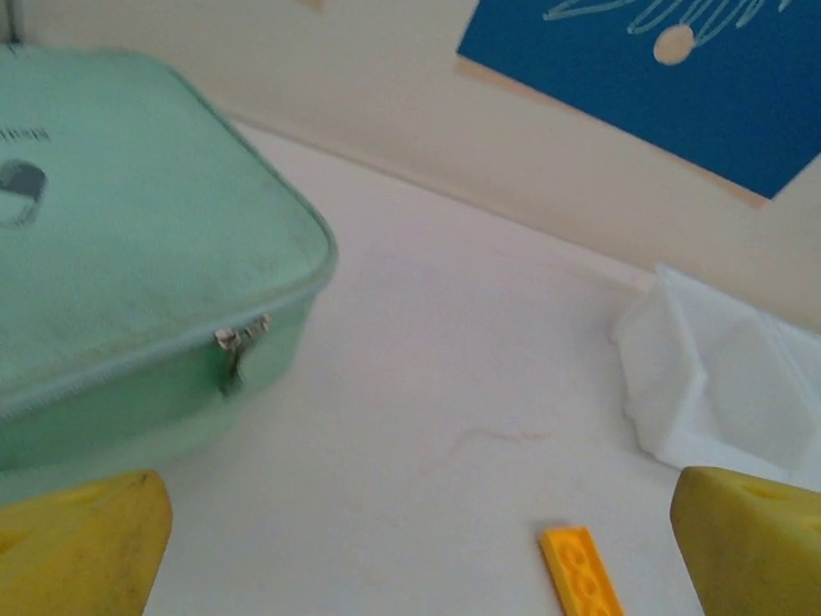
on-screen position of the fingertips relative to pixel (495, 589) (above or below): above
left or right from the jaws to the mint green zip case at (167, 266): left
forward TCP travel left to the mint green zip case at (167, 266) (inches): 5
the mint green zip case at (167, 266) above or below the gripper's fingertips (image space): above
